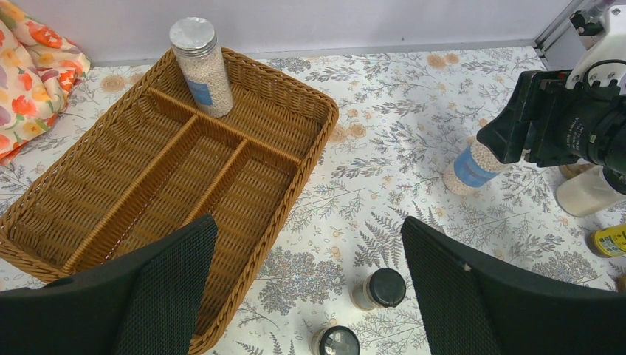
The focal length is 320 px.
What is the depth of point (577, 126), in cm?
29.8
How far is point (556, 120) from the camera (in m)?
0.319
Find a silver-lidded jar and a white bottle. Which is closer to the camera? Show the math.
Silver-lidded jar: pixel (196, 48), depth ≈ 38.7 cm
White bottle: pixel (592, 192), depth ≈ 48.2 cm
Depths: 38.7 < 48.2
Closer: silver-lidded jar
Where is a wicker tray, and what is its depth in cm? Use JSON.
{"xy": [166, 164], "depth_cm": 44.3}
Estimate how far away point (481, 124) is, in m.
0.594
